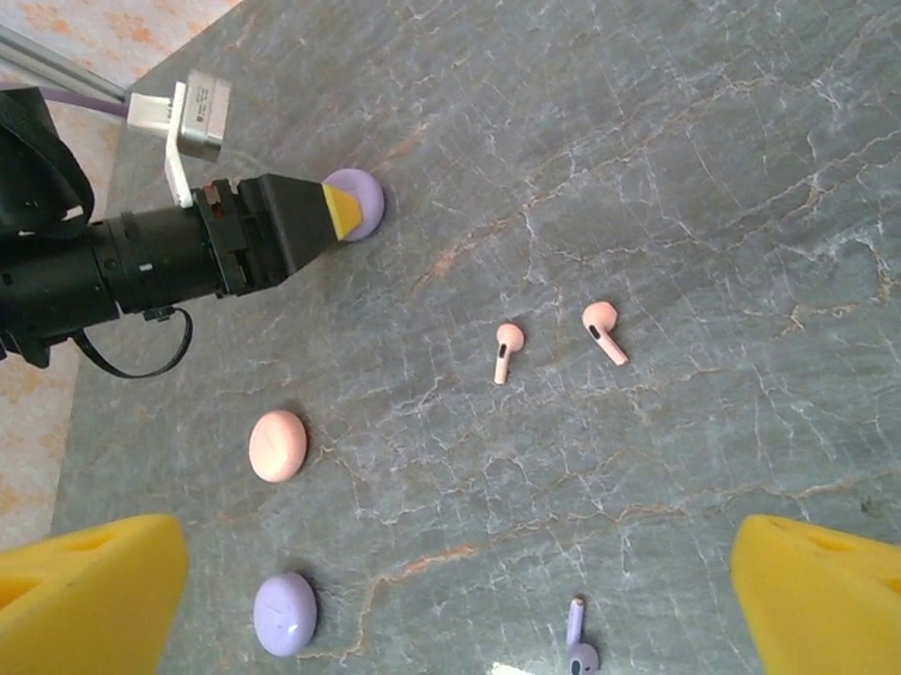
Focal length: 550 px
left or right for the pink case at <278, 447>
left
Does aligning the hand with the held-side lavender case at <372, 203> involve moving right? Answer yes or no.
no
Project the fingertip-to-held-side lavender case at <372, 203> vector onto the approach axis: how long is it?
roughly 30.2 cm
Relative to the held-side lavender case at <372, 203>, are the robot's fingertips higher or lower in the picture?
lower
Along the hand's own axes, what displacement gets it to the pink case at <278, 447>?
left 12.2 cm, down 16.1 cm, forward 23.3 cm
